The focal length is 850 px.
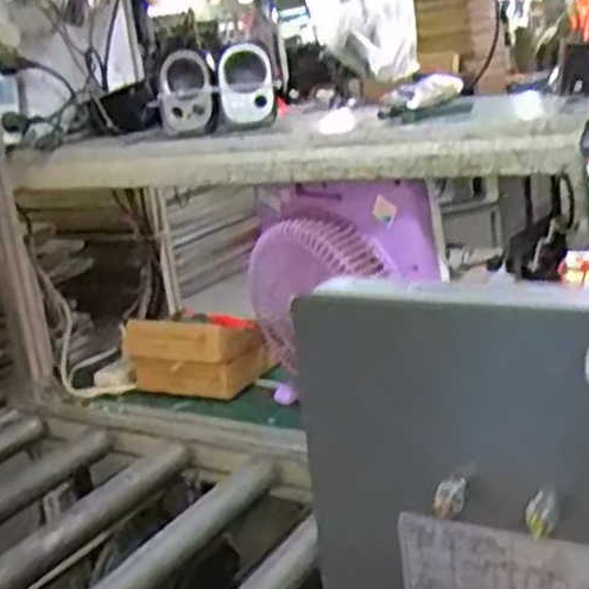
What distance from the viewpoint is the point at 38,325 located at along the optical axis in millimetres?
1370

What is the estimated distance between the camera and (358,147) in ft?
3.197

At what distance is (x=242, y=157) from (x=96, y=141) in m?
0.381

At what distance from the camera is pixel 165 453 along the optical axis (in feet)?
3.841

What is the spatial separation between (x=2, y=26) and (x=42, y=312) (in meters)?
0.444

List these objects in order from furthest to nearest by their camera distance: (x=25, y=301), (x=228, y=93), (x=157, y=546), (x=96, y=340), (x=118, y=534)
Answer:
1. (x=96, y=340)
2. (x=118, y=534)
3. (x=25, y=301)
4. (x=228, y=93)
5. (x=157, y=546)

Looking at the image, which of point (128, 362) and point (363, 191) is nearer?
point (363, 191)

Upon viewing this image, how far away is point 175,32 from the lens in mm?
1556

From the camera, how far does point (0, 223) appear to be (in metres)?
1.277

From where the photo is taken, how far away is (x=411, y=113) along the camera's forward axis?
962 mm

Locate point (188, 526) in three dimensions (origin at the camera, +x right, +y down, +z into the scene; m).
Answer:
(-0.127, 0.276, 1.023)

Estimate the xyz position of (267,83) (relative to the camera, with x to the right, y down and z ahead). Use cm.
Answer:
(-3.5, -27.7, 111.5)

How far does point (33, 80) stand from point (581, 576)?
1196 millimetres

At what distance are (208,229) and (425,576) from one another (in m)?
1.637

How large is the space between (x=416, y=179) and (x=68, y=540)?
603mm

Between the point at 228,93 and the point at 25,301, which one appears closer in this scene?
the point at 228,93

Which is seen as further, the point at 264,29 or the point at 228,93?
the point at 264,29

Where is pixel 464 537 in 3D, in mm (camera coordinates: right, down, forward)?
(58, 82, 291)

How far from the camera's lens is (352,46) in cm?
123.8

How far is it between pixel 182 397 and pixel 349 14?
0.633 metres

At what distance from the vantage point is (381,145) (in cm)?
95.6

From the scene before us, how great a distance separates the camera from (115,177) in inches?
57.62

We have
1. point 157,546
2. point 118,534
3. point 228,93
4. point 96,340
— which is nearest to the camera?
point 157,546
